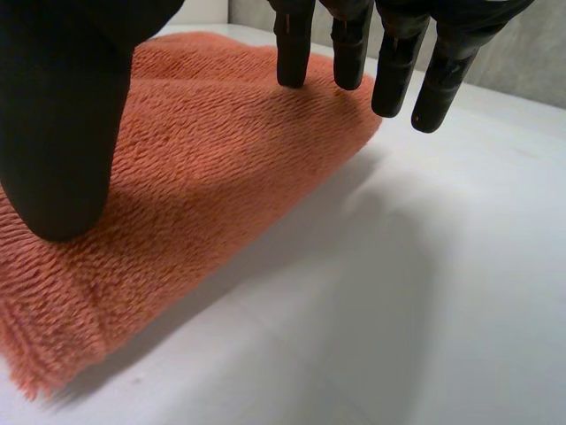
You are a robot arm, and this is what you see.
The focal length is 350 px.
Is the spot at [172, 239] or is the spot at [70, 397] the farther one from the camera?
The spot at [172, 239] is further away.
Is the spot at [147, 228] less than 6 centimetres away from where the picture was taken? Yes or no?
No
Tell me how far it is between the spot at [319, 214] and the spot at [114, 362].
12.0 centimetres
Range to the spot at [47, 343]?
Its depth is about 8.7 centimetres.
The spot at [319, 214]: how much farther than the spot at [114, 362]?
8.2 centimetres.
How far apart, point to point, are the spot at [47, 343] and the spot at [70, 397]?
About 2.6 centimetres apart.
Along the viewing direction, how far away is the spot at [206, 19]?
Close to 76.4 centimetres.
